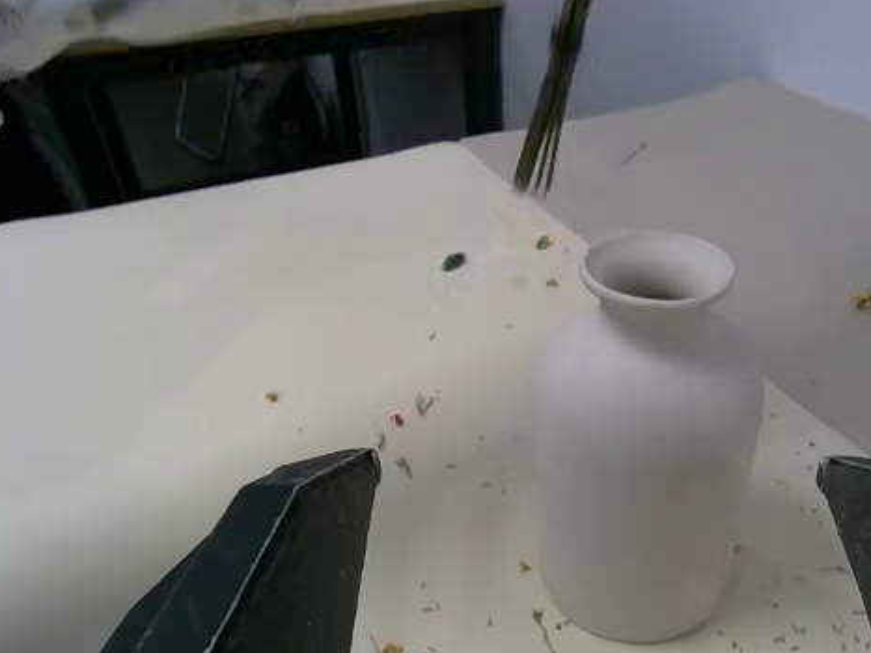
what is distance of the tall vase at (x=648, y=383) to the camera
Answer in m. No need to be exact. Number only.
0.21

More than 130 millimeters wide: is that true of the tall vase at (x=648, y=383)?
no

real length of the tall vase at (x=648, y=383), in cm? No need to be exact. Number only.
15

